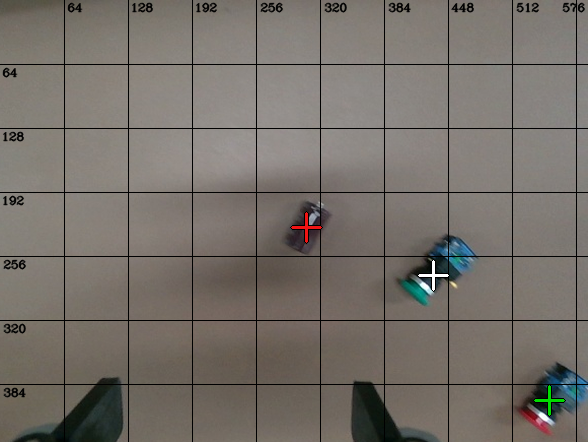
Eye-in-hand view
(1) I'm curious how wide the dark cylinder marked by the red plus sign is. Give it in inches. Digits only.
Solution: 1.3
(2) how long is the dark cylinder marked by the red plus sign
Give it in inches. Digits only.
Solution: 2.2
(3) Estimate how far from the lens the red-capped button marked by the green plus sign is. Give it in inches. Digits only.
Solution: 18.2
